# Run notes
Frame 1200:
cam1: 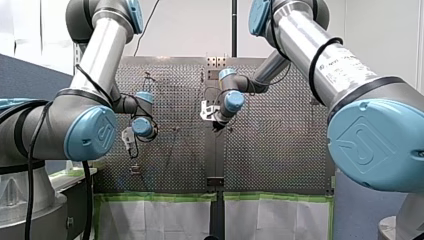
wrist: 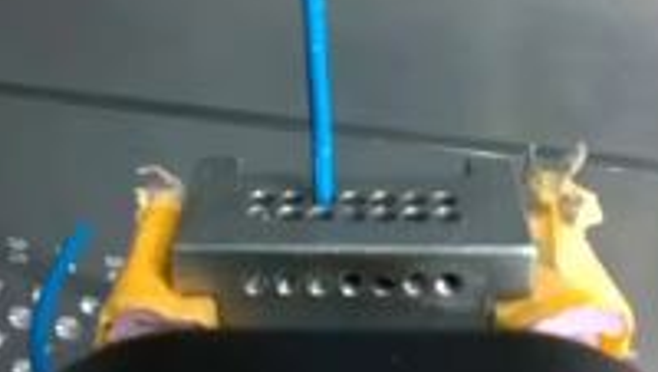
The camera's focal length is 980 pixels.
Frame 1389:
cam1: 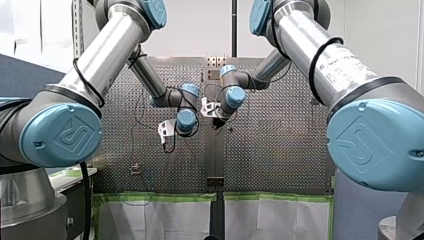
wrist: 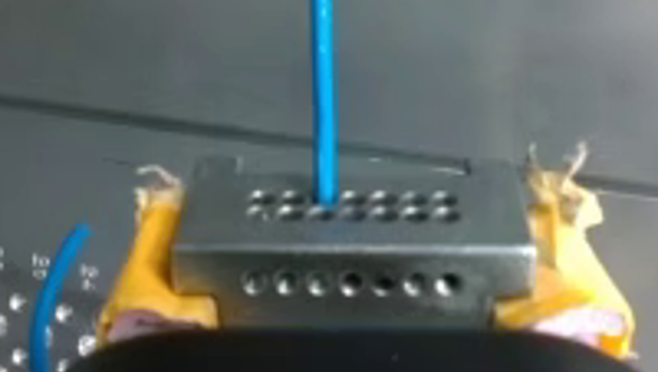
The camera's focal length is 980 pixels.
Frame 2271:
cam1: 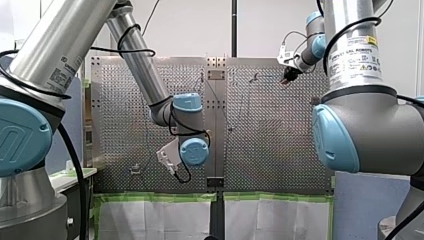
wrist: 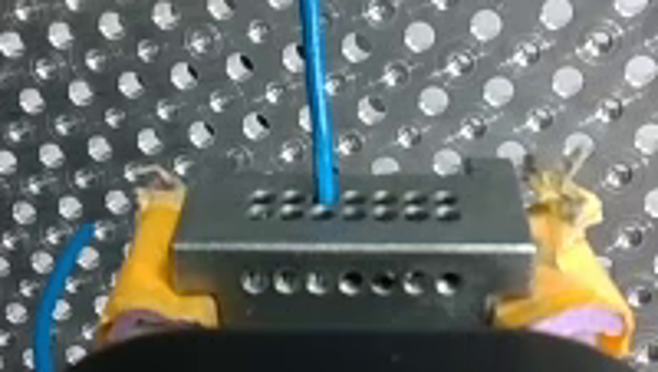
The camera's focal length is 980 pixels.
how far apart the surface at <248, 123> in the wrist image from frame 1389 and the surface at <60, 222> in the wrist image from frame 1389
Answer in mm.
83 mm
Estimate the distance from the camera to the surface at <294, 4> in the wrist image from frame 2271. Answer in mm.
299 mm
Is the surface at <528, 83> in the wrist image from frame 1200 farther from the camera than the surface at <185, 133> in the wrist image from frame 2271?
No
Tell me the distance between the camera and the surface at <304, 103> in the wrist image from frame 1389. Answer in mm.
278 mm
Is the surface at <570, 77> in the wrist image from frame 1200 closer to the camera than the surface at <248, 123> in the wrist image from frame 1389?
Yes
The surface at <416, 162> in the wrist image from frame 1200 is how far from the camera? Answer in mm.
269 mm
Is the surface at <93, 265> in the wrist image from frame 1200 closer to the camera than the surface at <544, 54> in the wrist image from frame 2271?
No
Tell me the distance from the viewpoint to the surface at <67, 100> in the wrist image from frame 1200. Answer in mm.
314 mm
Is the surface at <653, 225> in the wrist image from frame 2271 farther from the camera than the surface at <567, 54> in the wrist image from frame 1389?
Yes
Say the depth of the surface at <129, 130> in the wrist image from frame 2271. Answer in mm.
336 mm
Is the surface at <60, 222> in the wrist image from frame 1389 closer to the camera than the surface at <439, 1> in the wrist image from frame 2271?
No
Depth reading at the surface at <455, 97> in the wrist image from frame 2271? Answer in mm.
294 mm
